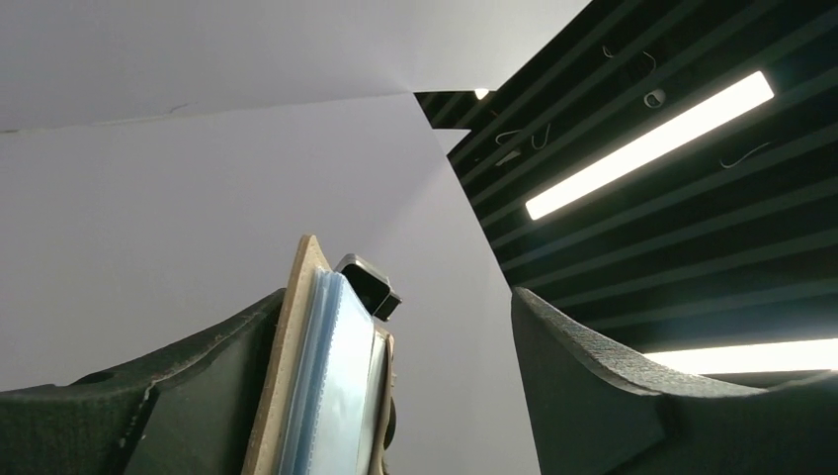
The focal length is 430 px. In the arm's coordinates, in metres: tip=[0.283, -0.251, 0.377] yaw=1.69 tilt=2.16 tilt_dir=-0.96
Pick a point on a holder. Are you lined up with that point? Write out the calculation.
Holder: pixel (287, 376)
Spot straight below the gripper: (323, 329)
Offset right in the image ≈ 0.009 m (as if seen from straight overhead; perspective puts the point's pixel left of the landing spot)
Offset up in the image ≈ 0.004 m
Image right, in the arm's axes = (cos(yaw), sin(yaw)) = (cos(1.69), sin(1.69)) = (-0.119, 0.993)
Image up, in the arm's axes = (-sin(yaw), cos(yaw)) = (-0.993, -0.119)
Move = offset right × image right + offset up × image up = 0.009 × (-0.119, 0.993) + 0.004 × (-0.993, -0.119) = (-0.005, 0.008) m
Target = tip + move = (0.283, -0.251) + (-0.005, 0.008) = (0.278, -0.243) m
Distance to move = √((-0.005)² + 0.008²) = 0.009 m
Lined up (within 0.02 m)? 0.009 < 0.02, so yes
